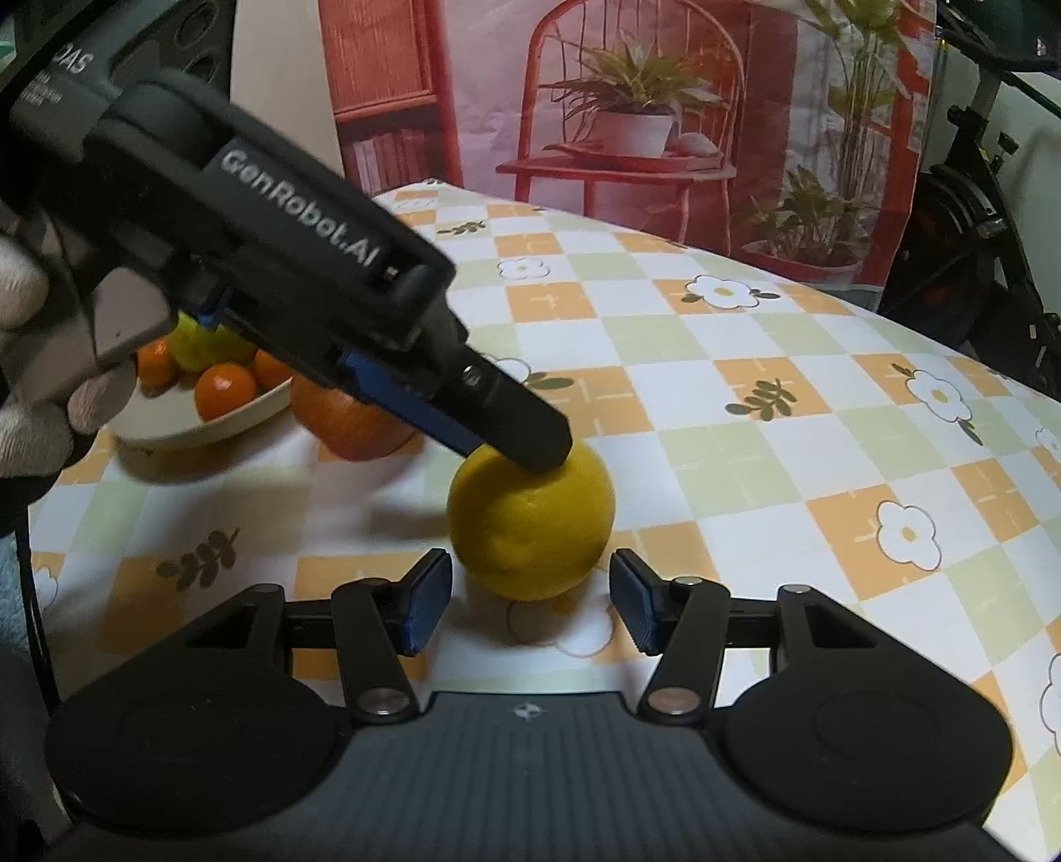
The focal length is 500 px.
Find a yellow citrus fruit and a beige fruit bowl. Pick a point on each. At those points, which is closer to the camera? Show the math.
Yellow citrus fruit: at (528, 537), depth ~ 12.6 cm
Beige fruit bowl: at (164, 420), depth ~ 25.1 cm
Depths: 12.6 < 25.1
Closer: yellow citrus fruit
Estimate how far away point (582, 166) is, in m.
0.789
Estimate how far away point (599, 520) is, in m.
0.135
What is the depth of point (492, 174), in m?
0.783
